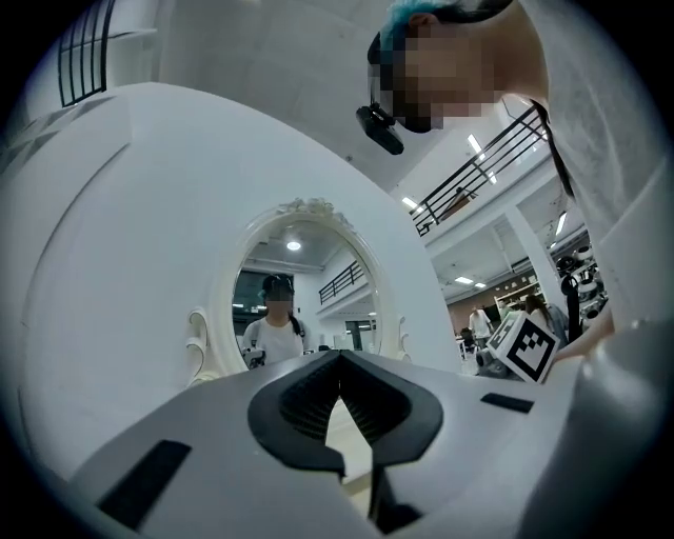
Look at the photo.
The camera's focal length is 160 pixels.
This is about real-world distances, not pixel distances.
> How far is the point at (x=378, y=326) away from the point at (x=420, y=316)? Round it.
30 cm
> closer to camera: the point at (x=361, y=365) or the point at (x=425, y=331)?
the point at (x=361, y=365)
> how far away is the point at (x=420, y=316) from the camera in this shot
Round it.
67 cm
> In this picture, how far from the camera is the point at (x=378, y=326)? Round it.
51 cm
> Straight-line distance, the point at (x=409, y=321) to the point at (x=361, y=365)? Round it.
61 cm
